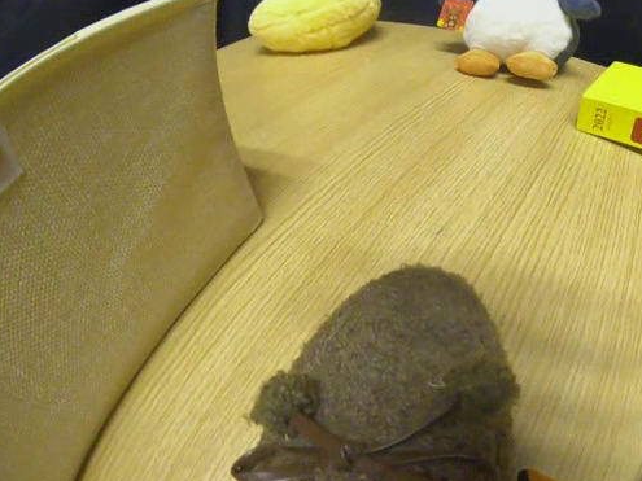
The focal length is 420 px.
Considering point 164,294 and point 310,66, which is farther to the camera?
point 310,66

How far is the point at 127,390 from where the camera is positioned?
8.11 inches

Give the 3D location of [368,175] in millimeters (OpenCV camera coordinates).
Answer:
(31, -51, 293)

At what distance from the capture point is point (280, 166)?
322 mm

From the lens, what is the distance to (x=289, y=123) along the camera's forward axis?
37.2cm

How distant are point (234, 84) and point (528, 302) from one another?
43.3cm

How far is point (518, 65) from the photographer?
37.2 centimetres

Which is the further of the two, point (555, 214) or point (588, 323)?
point (555, 214)

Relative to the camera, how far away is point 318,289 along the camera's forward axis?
22.9cm

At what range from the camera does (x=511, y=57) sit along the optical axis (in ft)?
1.229

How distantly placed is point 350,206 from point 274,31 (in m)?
0.358

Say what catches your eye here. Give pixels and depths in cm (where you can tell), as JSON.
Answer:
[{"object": "beige fabric storage box", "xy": [61, 249]}, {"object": "yellow cushion", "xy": [313, 13], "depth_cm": 45.7}, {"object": "toy penguin", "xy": [519, 5], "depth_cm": 35.4}, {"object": "round wooden table", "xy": [630, 276], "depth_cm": 19.1}]

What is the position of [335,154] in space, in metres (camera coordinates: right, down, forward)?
(0.007, -0.074, 0.320)

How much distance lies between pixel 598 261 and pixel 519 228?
0.173ft

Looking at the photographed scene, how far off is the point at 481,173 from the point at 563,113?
146 millimetres

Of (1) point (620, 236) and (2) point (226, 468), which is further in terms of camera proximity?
(1) point (620, 236)

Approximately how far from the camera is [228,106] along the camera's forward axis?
42.7cm

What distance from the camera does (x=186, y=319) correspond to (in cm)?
23.2
